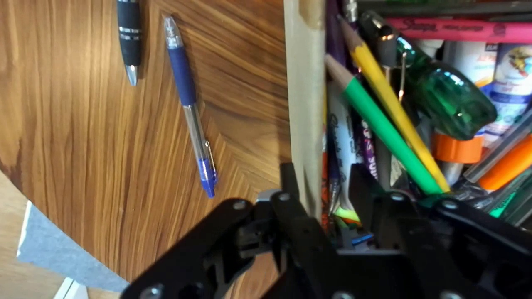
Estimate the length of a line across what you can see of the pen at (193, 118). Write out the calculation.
Actual size ≈ 14.2 cm
Opposite edges: (167, 16), (213, 195)
Size in the image = √((213 − 167)² + (195 − 16)²) = 185 px
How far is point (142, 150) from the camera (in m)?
0.24
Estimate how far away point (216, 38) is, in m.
0.20
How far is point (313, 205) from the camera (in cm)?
15.5
